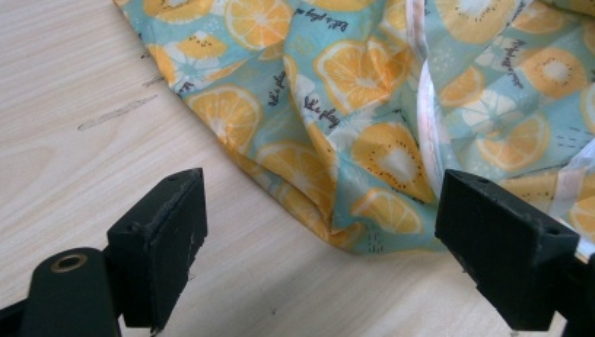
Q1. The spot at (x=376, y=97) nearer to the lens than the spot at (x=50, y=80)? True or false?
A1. true

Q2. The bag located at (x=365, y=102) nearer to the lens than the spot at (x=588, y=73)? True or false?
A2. true

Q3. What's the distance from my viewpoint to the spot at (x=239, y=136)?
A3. approx. 0.169 metres

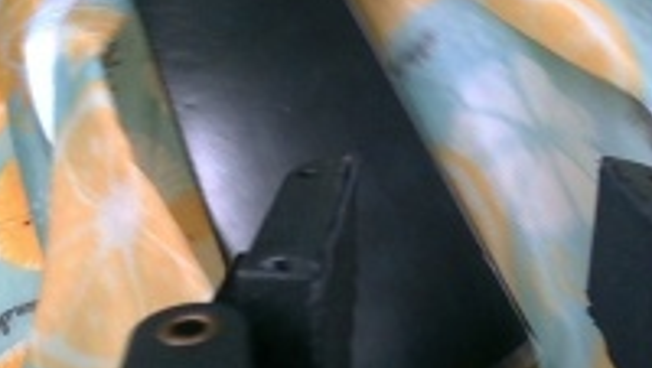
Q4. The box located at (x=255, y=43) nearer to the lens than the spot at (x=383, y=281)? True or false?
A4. false

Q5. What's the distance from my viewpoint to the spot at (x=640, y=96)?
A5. approx. 0.175 metres

